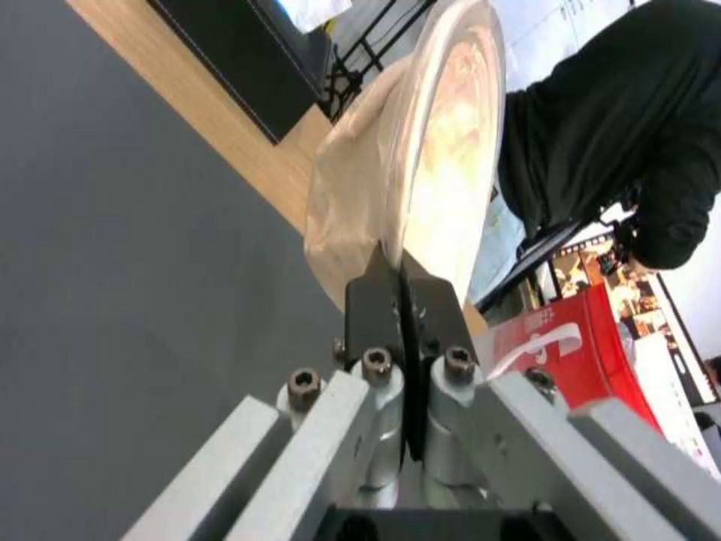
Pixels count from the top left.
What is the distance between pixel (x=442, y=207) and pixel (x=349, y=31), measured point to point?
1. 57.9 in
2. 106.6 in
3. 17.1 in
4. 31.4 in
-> 2
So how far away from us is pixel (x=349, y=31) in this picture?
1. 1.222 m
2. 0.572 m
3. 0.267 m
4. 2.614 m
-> 4
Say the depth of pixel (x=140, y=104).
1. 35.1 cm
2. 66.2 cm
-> 1
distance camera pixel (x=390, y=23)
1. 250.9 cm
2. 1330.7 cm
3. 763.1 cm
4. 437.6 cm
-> 1
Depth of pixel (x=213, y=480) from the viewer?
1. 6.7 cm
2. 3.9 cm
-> 1
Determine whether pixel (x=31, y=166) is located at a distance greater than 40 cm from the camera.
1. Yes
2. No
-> 2
